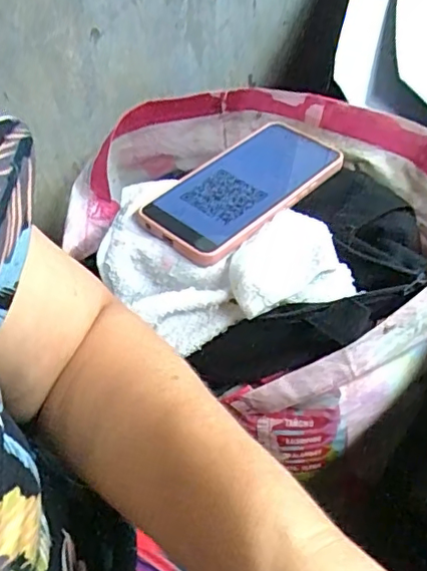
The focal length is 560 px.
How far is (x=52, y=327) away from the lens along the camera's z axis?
26.3 cm

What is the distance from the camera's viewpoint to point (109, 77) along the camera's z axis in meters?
0.658

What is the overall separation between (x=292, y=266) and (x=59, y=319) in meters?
0.174

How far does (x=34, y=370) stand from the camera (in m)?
0.263

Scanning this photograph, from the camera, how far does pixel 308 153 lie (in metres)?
0.479

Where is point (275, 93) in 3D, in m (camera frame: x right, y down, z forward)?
(0.055, -0.170, 0.528)

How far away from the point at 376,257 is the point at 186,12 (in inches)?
18.53

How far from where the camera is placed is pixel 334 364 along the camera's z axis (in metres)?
0.360

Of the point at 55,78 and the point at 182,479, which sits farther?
the point at 55,78

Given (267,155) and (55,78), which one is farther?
(55,78)

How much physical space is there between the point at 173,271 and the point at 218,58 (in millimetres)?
511

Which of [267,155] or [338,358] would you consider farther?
[267,155]

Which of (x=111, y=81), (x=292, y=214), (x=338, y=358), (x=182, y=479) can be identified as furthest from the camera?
(x=111, y=81)

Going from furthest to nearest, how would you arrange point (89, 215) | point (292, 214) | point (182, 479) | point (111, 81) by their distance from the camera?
point (111, 81) → point (89, 215) → point (292, 214) → point (182, 479)

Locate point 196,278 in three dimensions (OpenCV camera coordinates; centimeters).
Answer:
(-1.2, -0.4, 39.9)

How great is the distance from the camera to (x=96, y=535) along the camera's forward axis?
0.959 feet

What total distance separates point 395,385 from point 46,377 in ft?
0.822

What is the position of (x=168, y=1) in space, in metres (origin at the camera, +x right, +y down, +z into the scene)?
(-0.052, -0.327, 0.693)

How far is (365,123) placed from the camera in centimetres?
50.4

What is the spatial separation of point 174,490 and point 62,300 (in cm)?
10.9

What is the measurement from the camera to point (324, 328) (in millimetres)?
359

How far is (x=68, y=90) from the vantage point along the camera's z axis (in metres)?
0.601

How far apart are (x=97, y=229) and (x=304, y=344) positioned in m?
0.283
